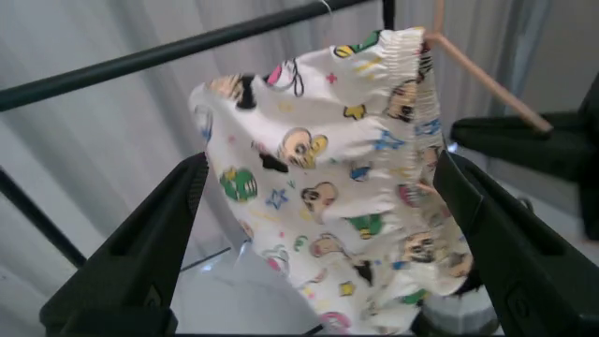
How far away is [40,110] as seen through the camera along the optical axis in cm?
88.8

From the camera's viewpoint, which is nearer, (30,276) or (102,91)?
(102,91)

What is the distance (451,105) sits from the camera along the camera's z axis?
1609mm

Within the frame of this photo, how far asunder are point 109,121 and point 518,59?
1.737m

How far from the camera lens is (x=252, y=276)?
4.755 ft

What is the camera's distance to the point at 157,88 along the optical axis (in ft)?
3.322

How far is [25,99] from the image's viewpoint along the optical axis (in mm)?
393

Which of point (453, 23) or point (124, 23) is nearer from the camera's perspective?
point (124, 23)

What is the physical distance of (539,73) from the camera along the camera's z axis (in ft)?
4.414

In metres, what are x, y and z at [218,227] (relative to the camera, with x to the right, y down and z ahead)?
(-0.369, 0.275, 1.438)

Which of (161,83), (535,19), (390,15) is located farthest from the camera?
(535,19)

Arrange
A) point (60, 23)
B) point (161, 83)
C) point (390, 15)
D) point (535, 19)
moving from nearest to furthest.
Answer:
1. point (390, 15)
2. point (60, 23)
3. point (161, 83)
4. point (535, 19)

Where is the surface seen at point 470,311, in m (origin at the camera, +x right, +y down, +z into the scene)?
(0.481, 0.392, 0.834)

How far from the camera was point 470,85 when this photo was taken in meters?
1.554

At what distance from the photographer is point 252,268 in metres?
1.480

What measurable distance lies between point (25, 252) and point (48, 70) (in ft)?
2.393

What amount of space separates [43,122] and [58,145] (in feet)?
0.286

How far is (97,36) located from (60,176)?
48.8cm

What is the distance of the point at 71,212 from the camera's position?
1080mm

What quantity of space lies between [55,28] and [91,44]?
8.1 cm

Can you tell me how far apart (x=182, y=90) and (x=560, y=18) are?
1.499 metres

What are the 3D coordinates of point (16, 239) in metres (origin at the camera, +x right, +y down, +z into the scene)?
(-1.008, 0.250, 1.084)

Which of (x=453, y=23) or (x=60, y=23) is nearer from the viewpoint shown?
(x=60, y=23)
